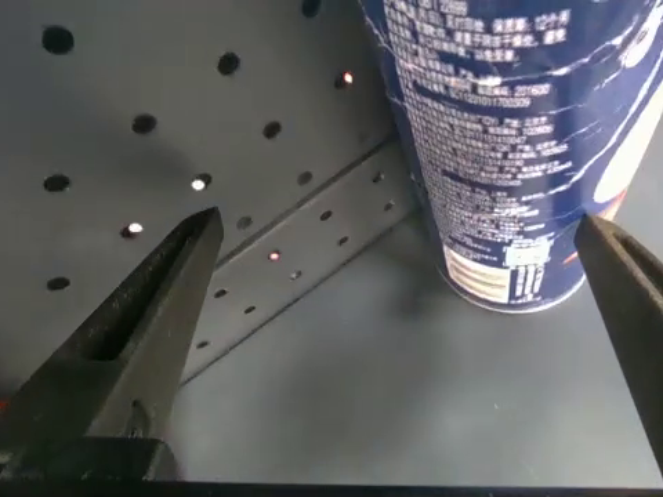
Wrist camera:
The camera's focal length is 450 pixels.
So how far away from us is the spot at x=526, y=138 in this picture? No need to be exact. Use a full sentence.

The distance between the lens and the spot at x=526, y=138 is 0.10 m.

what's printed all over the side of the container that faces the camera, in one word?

text

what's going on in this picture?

a gripper's two dark fingers are open near a blue cylindrical container covered in small print, standing on a grey surface next to a panel with holes in it.

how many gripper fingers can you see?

there are two gripper fingers in view.

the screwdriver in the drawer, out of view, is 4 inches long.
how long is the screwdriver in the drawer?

the screwdriver in the drawer is 4 inches long.

